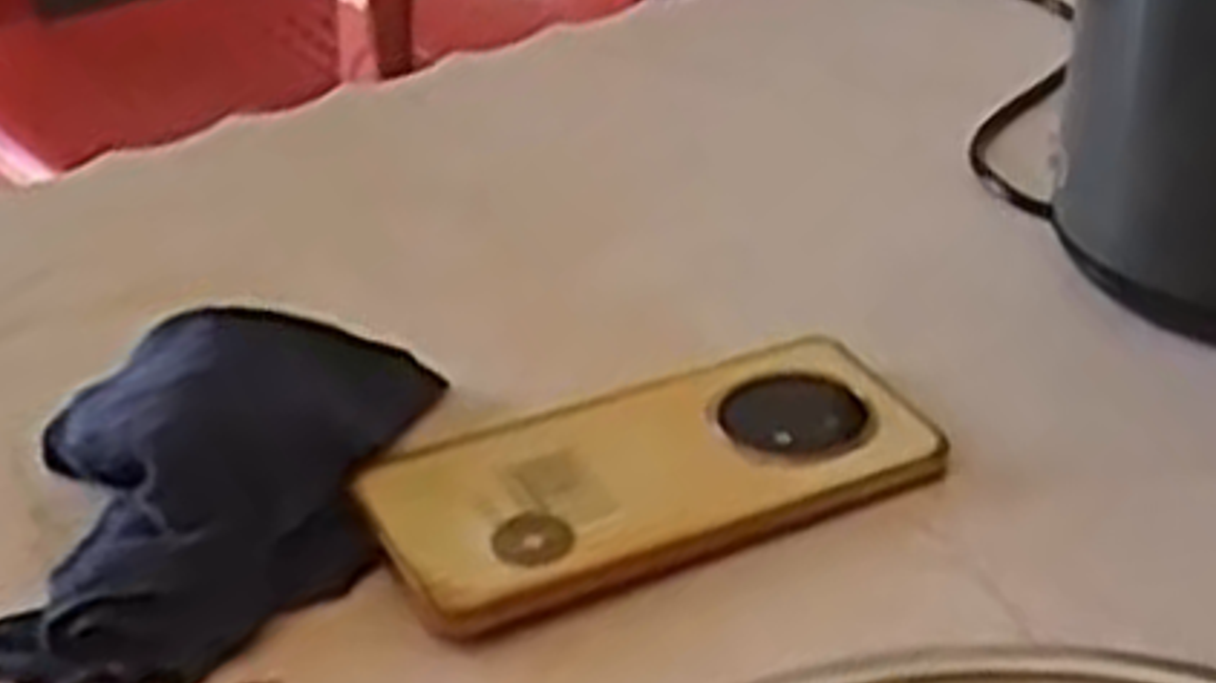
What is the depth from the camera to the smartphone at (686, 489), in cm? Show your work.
Opposite edges: (389, 566), (903, 394)
Real span across the line of sight ≈ 16.2 cm
Apparent span = sqrt((903 - 389)^2 + (566 - 394)^2) = 542 px
Focal length ≈ 2020 px
Depth = focal length * real span / apparent span = 2020 * 16.2 / 542 = 60.4 cm
